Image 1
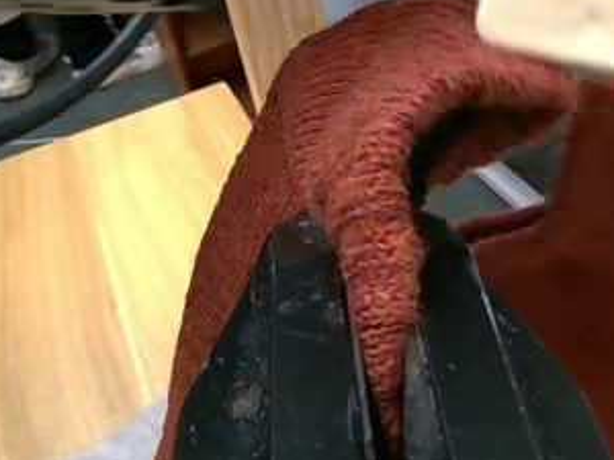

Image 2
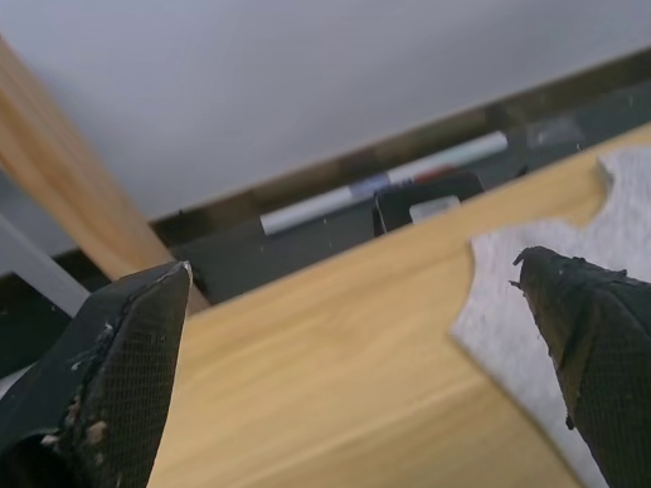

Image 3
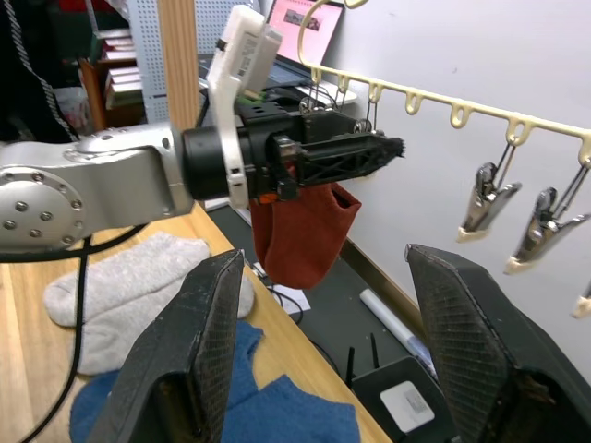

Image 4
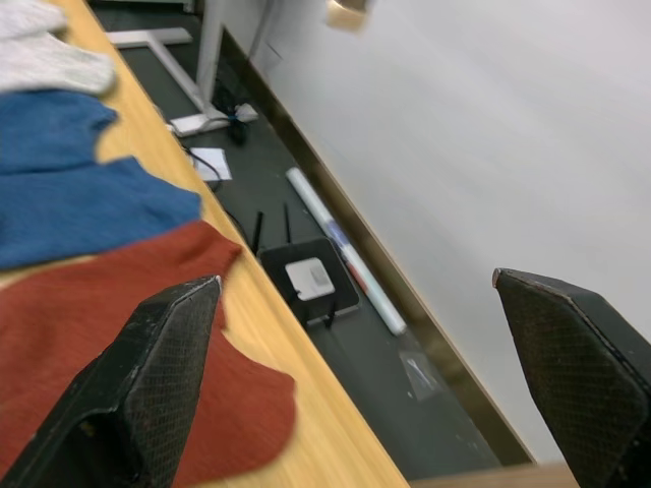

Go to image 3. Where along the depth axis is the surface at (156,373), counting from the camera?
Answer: approximately 59 mm
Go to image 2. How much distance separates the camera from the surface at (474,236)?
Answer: approximately 283 mm
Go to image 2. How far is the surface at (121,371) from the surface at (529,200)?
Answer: approximately 282 mm
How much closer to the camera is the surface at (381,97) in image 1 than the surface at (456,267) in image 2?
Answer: 202 mm
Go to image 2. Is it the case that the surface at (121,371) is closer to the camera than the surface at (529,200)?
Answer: yep
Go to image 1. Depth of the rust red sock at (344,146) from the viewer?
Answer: approximately 79 mm
